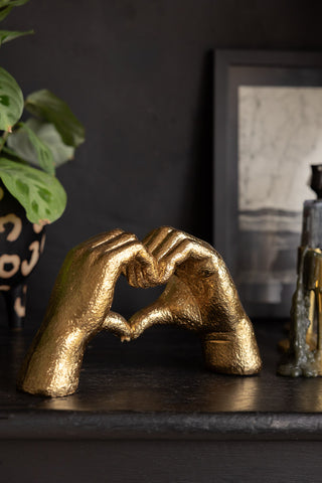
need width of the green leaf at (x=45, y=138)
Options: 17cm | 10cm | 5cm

5cm

